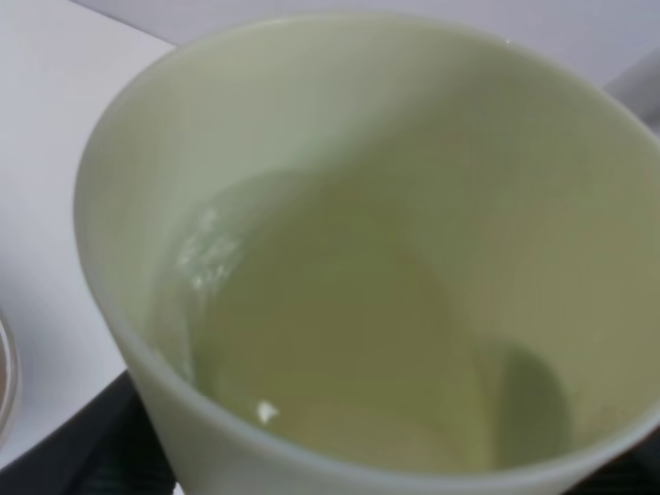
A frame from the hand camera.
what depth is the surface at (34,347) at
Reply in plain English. The surface at (34,347) has a depth from the camera of 10.3 in.
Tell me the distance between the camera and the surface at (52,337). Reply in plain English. Relative to the camera, the surface at (52,337) sits at a depth of 10.5 in.
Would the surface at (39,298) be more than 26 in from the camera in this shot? no
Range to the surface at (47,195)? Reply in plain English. The estimated depth of the surface at (47,195) from the camera is 11.4 in.
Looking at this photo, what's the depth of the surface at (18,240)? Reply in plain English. The surface at (18,240) has a depth from the camera of 10.8 in.
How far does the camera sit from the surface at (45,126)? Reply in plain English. Looking through the camera, the surface at (45,126) is about 11.9 in away.
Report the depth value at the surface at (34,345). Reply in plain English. Seen from the camera, the surface at (34,345) lies at a depth of 10.3 in.
